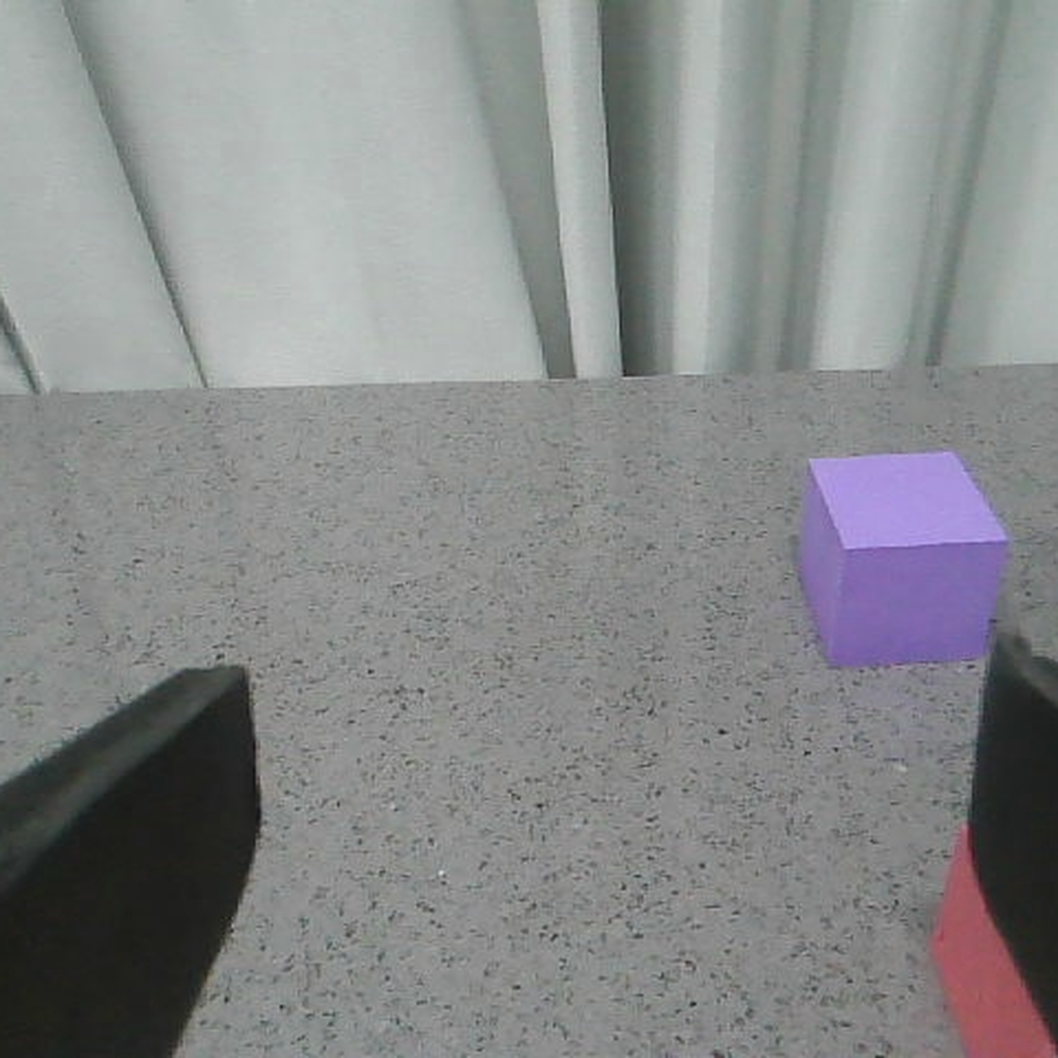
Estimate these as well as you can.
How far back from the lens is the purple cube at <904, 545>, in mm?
It's roughly 392 millimeters from the lens.

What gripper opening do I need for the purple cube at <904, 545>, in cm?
About 8.3 centimeters.

